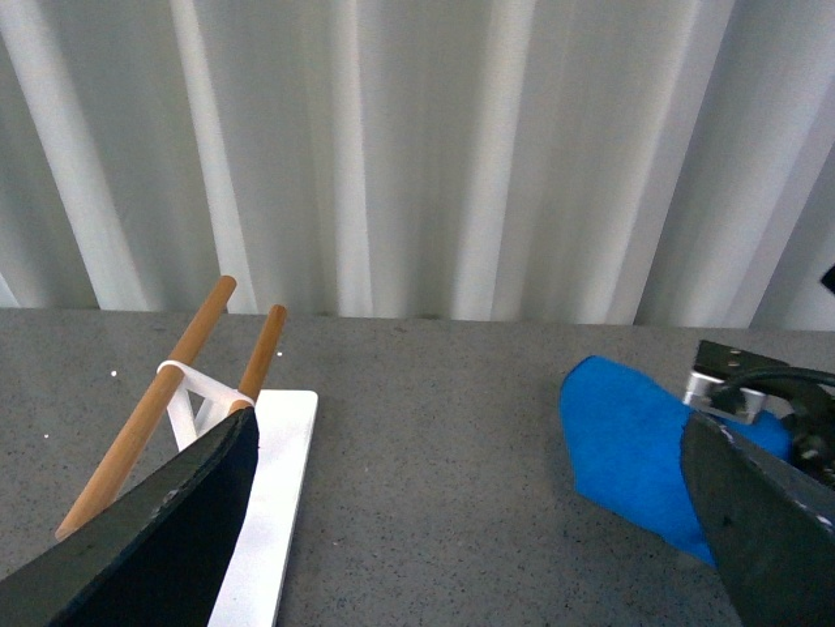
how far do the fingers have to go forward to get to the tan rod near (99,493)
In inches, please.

About 3.8 in.

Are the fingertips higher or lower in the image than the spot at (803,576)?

Higher.

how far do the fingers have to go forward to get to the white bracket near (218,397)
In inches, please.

About 7.7 in.

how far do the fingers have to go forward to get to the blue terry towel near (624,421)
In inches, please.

About 7.4 in.

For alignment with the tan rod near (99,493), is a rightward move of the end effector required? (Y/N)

N.

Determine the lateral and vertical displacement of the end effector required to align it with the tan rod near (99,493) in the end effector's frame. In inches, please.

6.4 in left, then 5.0 in down.

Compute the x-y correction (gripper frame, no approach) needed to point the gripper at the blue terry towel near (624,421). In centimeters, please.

12.9 cm right, then 16.0 cm down.

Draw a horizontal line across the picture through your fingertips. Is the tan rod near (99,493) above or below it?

Below.

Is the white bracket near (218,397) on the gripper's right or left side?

Left.

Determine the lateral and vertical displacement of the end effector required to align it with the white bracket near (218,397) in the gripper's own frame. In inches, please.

5.5 in left, then 5.8 in down.

